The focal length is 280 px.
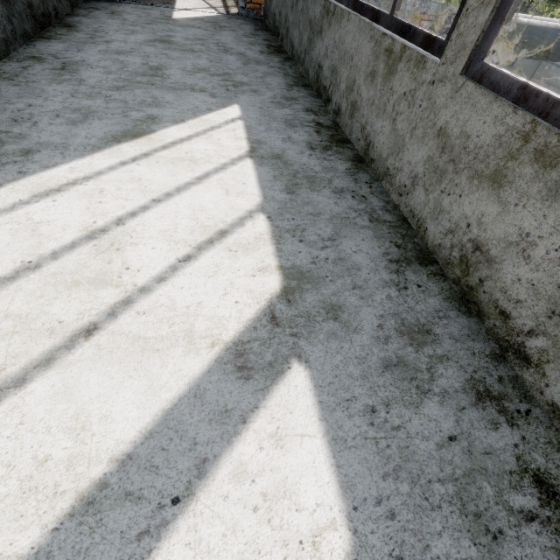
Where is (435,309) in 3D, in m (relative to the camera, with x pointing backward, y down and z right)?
(-1.49, 0.16, 0.83)

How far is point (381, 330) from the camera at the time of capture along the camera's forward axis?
1.37m

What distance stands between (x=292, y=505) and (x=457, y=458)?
642 mm

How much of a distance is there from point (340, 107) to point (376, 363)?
8.74 feet

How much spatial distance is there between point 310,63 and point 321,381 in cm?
400

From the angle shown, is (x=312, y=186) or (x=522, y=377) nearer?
(x=522, y=377)

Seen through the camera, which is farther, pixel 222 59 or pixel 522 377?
pixel 222 59

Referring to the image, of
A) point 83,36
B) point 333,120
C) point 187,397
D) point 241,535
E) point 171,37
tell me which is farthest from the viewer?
point 171,37

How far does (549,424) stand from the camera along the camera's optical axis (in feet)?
3.83

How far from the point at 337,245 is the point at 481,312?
84 cm

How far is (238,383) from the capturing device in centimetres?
113

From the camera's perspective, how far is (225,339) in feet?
4.09

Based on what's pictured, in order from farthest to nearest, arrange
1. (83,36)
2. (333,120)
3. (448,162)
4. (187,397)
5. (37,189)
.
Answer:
(83,36) > (333,120) > (37,189) > (448,162) > (187,397)

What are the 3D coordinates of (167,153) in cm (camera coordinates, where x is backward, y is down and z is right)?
(-218, -98, -88)

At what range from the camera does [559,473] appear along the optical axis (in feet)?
3.46

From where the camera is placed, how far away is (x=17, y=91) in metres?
2.57

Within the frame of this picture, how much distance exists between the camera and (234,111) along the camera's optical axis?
2.83 meters

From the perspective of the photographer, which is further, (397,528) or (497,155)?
(497,155)

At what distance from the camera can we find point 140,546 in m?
0.81

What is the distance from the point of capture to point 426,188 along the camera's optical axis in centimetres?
178

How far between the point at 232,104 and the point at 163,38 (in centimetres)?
254

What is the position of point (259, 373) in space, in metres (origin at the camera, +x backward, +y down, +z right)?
(-1.17, 0.39, -0.09)

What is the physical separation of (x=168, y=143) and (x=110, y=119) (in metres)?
0.64
